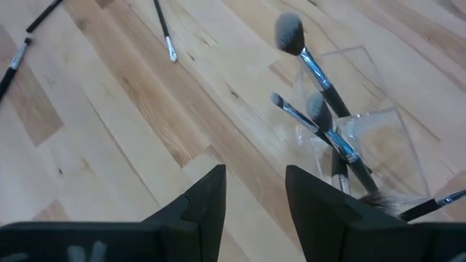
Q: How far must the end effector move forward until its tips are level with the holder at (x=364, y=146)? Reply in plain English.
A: 5.0 in along the approach axis.
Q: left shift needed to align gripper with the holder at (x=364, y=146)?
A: No.
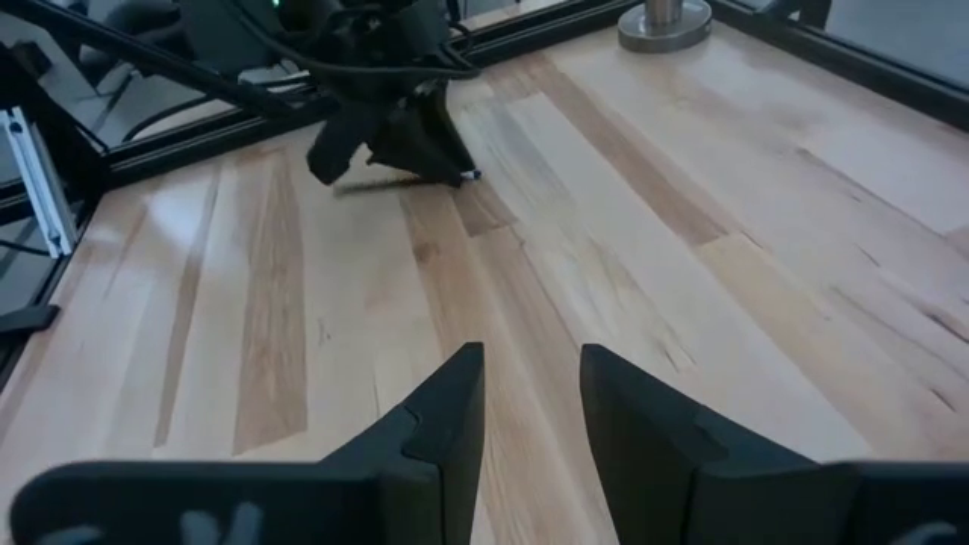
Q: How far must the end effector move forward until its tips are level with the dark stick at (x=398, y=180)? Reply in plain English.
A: 13.6 in along the approach axis.
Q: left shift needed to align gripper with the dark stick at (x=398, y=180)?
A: Yes.
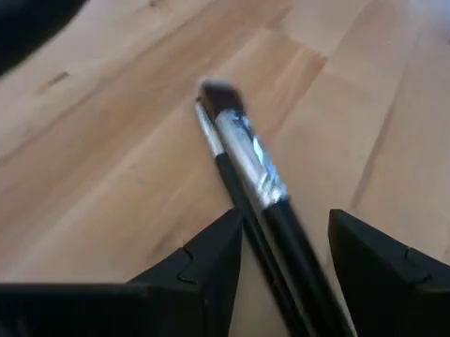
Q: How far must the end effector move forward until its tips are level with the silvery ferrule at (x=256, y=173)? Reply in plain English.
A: 0.6 in along the approach axis.
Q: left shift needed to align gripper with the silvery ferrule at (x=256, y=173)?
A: Yes.
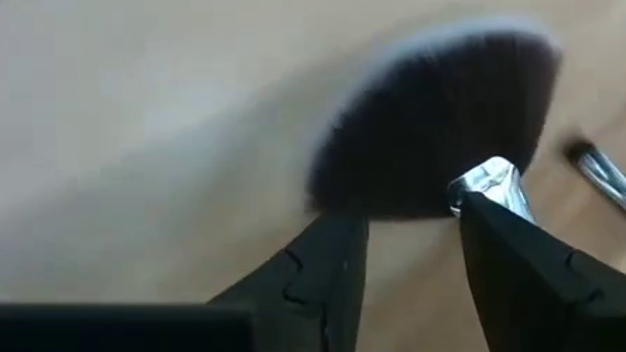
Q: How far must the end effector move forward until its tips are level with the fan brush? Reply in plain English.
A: 1.0 in along the approach axis.
